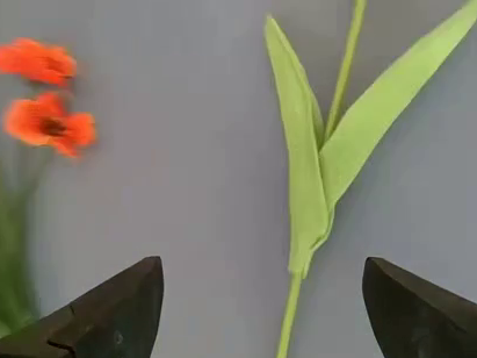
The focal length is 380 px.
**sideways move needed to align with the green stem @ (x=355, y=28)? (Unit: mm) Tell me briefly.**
For the green stem @ (x=355, y=28): 39mm to the right.

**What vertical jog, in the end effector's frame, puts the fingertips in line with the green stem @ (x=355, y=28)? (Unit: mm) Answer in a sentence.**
The green stem @ (x=355, y=28) is 72mm up.

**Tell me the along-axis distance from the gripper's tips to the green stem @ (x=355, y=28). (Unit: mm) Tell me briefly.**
Around 67mm to go.

